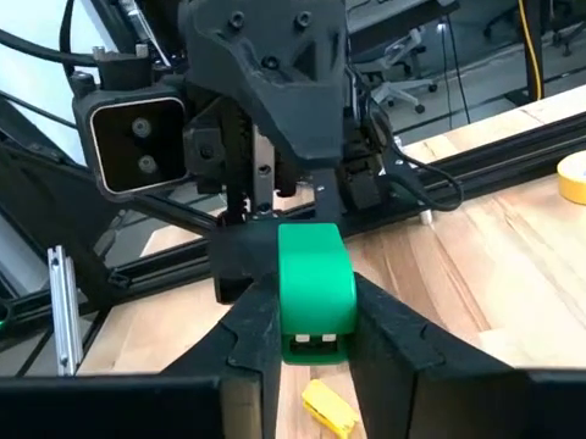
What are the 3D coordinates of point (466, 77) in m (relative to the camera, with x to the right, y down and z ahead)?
(1.444, -1.184, 3.339)

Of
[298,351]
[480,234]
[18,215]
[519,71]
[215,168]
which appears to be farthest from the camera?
[519,71]

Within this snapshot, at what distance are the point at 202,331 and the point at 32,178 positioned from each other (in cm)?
24.9

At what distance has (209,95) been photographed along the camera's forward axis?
7.13 inches

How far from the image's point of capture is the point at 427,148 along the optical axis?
57.0cm

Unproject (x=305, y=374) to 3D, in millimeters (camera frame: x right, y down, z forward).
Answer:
(10, 126, 319)

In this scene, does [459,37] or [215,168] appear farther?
[459,37]

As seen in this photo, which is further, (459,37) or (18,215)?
(459,37)

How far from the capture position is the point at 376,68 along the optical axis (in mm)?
3392

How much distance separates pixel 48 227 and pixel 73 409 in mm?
485

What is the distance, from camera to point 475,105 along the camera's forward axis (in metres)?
2.828

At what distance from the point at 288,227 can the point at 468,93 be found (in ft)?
11.073

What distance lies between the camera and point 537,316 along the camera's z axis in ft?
0.956

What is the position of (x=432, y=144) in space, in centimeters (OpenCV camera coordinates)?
(20.0, -10.8, 57.5)

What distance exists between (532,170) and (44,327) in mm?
642

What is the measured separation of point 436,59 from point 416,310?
375.9cm

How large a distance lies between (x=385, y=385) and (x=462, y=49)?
13.542 ft

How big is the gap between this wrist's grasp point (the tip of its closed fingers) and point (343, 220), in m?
0.351

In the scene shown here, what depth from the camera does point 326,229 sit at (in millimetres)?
109

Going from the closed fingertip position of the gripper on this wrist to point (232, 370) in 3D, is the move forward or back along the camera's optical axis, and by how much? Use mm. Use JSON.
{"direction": "back", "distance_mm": 51}

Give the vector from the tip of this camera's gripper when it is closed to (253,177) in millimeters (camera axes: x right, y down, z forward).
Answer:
(-26, -39, 84)

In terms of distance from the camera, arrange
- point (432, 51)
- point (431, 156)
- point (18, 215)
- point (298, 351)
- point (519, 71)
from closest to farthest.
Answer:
point (298, 351) < point (18, 215) < point (431, 156) < point (519, 71) < point (432, 51)

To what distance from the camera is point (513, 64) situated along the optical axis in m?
3.230

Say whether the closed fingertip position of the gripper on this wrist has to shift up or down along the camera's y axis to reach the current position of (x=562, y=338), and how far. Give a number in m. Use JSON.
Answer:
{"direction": "down", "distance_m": 0.062}

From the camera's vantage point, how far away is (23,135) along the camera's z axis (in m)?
0.411

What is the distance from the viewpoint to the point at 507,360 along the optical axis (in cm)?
27.2

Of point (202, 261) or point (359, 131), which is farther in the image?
point (202, 261)
